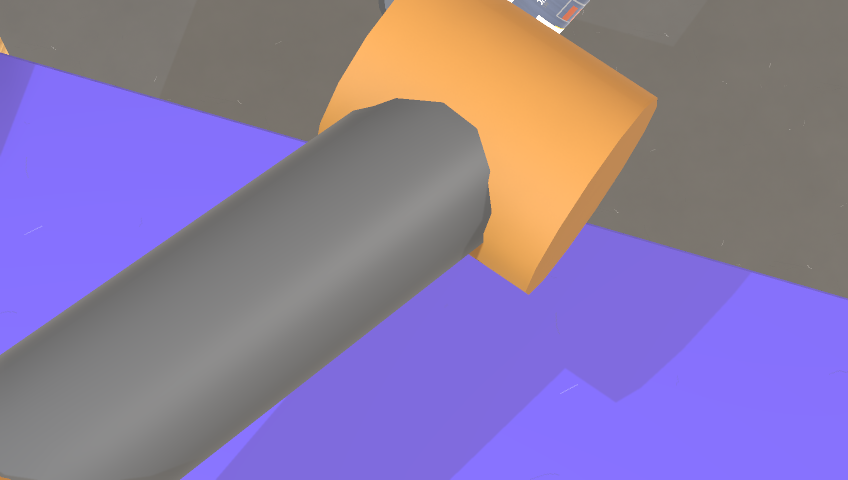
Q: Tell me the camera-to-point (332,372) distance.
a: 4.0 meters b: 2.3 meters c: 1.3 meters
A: c: 1.3 meters
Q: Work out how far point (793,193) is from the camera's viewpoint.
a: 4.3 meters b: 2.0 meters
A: b: 2.0 meters
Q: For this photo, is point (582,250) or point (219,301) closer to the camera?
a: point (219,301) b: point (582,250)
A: a: point (219,301)
